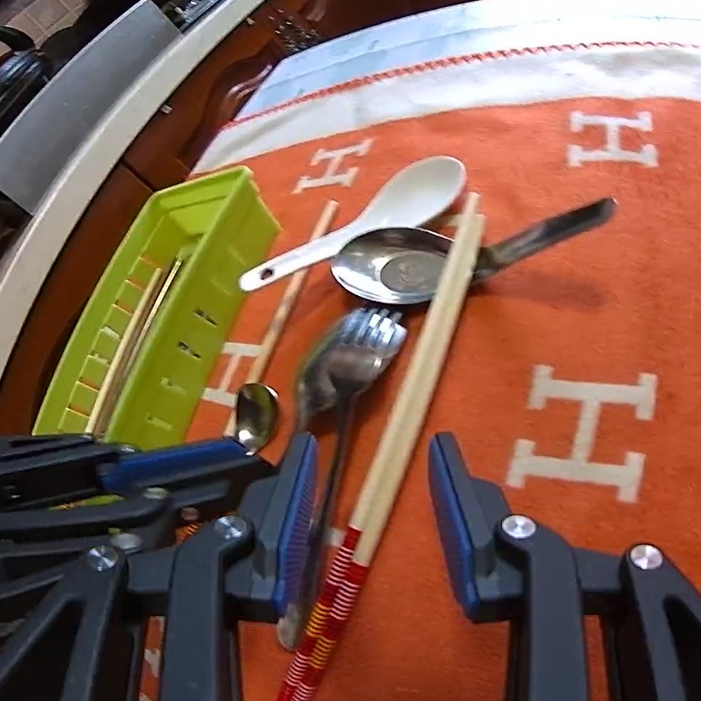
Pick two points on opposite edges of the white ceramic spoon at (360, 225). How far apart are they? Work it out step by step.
True size ≈ 12.0 cm
Endpoints: (245, 291), (464, 168)
Size in pixels = √((464 − 245)² + (291 − 168)²) = 251 px
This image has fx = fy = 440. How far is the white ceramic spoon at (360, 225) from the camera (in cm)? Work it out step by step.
Distance = focal length × true size / size in pixels = 440 × 12.0 / 251 = 21.0 cm
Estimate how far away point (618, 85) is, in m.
0.193
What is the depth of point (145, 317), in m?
0.281
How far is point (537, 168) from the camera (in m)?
0.192
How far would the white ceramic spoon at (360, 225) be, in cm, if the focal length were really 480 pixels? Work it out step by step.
Distance = focal length × true size / size in pixels = 480 × 12.0 / 251 = 22.9 cm
